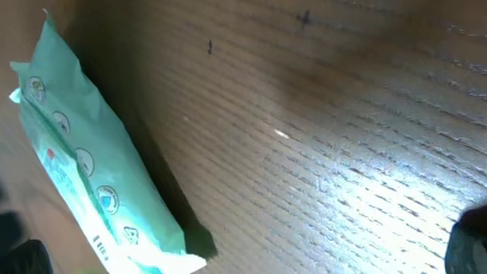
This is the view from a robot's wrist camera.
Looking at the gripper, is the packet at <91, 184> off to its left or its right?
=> Going by the photo, left.
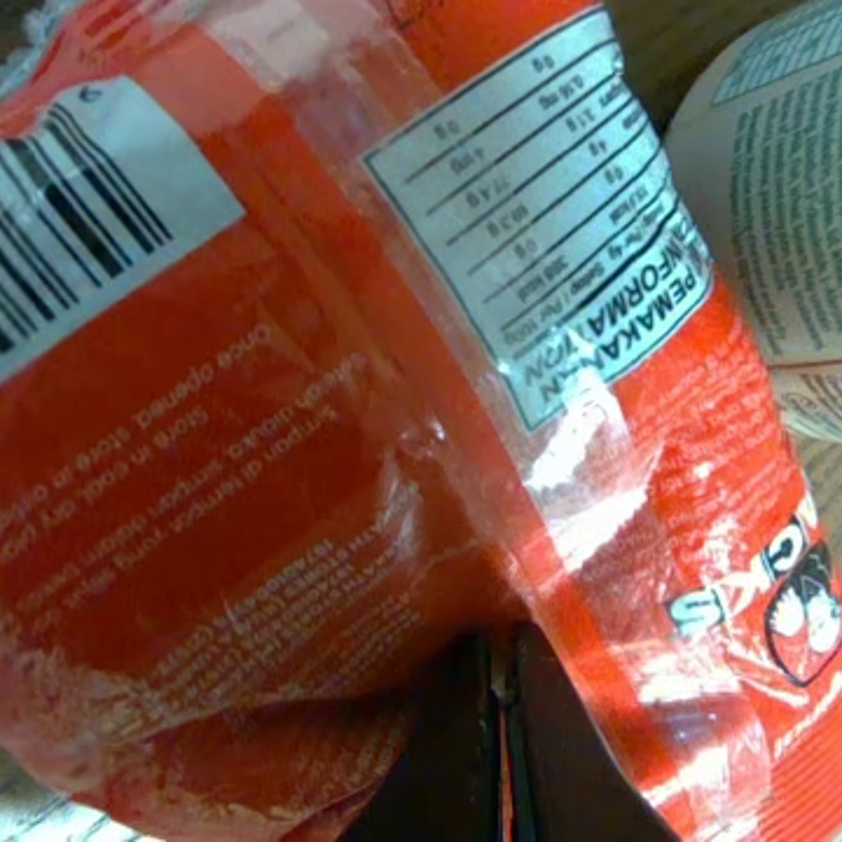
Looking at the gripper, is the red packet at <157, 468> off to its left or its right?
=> Going by the photo, left.
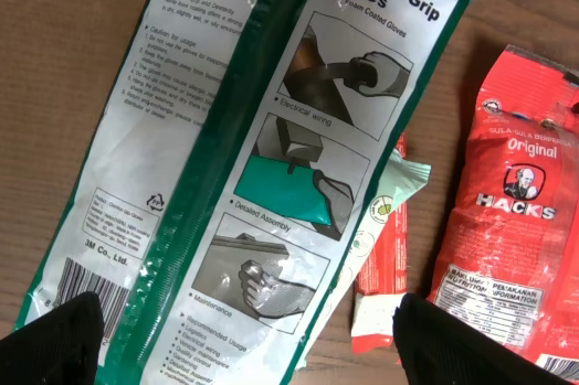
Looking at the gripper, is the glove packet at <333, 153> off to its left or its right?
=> Going by the photo, right.
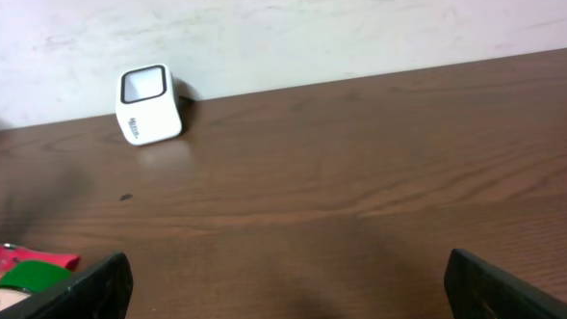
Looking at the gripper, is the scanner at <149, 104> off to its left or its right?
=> Going by the photo, left.
